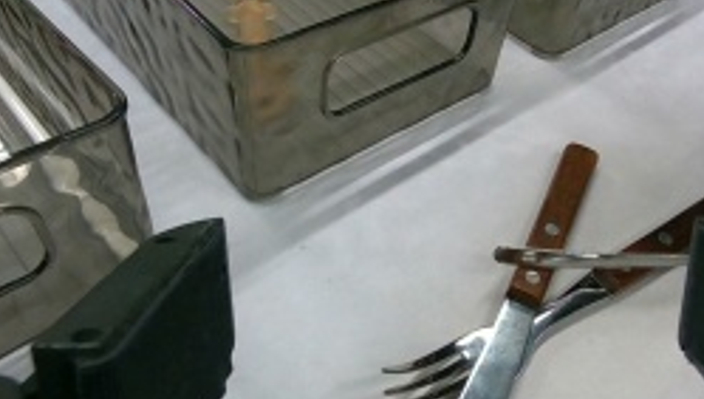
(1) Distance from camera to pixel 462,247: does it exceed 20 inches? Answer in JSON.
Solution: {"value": false}
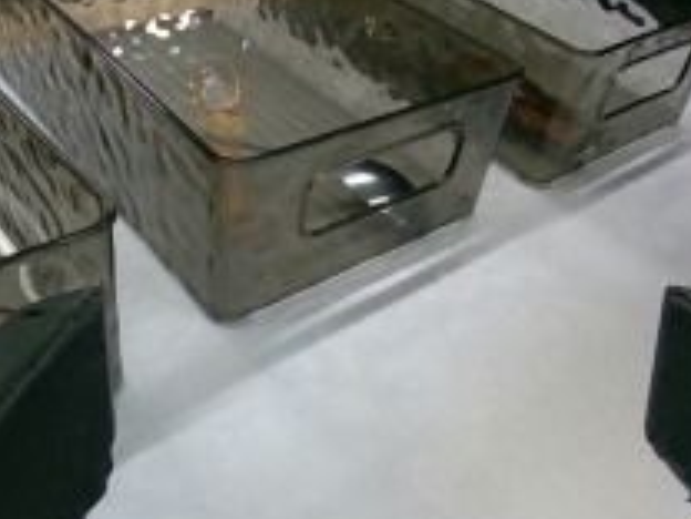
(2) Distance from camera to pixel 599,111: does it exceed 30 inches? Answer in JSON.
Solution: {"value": false}
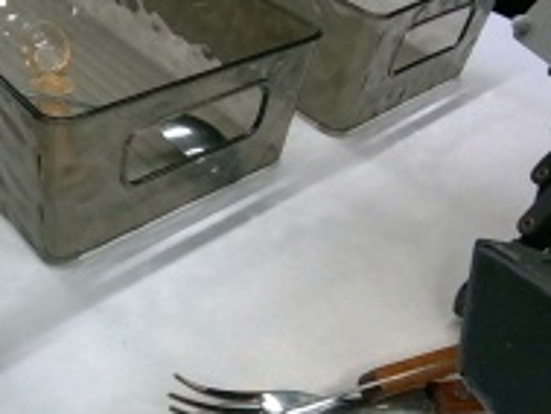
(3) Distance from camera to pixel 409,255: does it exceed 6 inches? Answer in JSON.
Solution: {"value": true}
